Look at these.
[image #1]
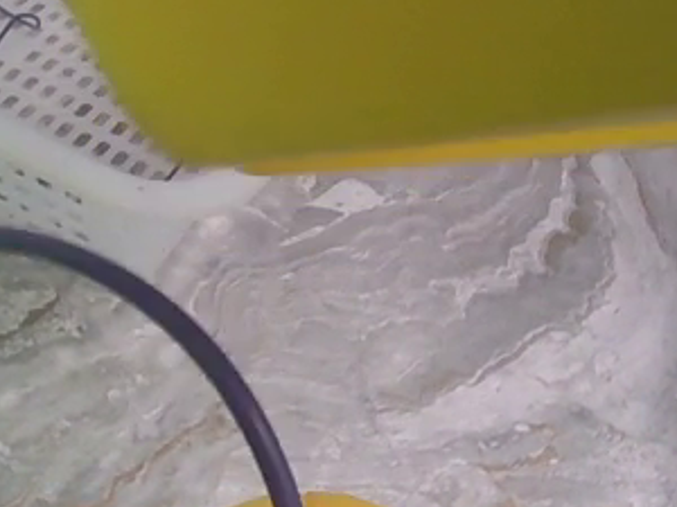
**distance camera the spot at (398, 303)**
That's 15.2 inches.

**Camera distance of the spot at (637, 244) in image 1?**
The camera is 17.8 inches from the spot at (637, 244) in image 1.

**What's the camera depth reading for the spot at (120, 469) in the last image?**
Maybe 12.0 inches.

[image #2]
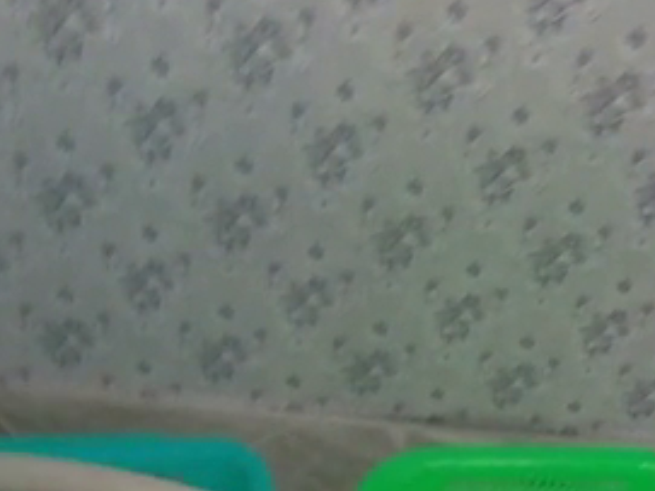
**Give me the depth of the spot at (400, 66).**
I'd say 23.2 inches.

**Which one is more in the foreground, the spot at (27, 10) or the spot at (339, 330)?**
Pretty sure it's the spot at (27, 10).

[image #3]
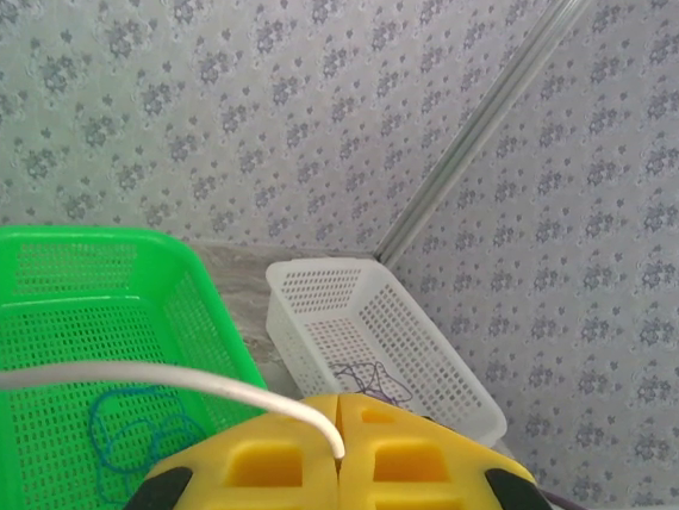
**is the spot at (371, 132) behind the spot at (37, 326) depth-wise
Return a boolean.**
True

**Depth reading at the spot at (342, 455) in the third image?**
That's 2.6 inches.

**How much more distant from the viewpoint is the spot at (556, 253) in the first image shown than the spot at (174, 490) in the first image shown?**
Approximately 4.9 inches.

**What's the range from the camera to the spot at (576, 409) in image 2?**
It's about 30.5 inches away.

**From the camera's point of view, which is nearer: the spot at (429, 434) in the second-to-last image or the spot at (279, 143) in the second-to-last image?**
The spot at (279, 143) in the second-to-last image, I think.

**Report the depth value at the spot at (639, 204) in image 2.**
It's 25.7 inches away.

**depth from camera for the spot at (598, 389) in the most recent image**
30.0 inches.

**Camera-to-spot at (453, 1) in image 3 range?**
I'd say 28.4 inches.

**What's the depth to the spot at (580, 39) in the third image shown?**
About 31.7 inches from the camera.

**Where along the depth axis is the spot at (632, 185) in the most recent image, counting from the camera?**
I'd estimate 29.1 inches.

